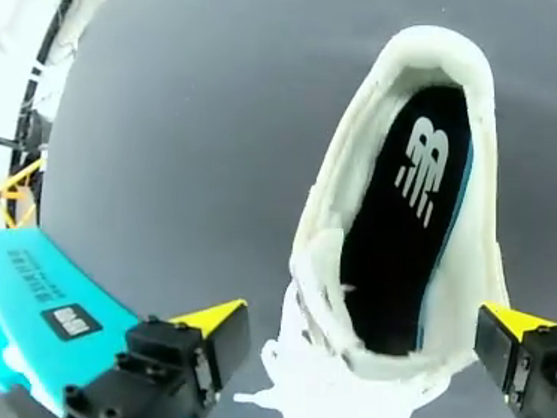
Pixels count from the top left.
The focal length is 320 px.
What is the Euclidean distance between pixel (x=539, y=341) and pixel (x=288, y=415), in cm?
18.0 cm
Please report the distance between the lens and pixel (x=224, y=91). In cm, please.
26.5 cm
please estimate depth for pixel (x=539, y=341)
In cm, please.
5.6 cm
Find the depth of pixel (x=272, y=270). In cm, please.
24.5 cm
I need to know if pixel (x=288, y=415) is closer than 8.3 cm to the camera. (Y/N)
N
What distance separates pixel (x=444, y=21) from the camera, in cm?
19.0 cm
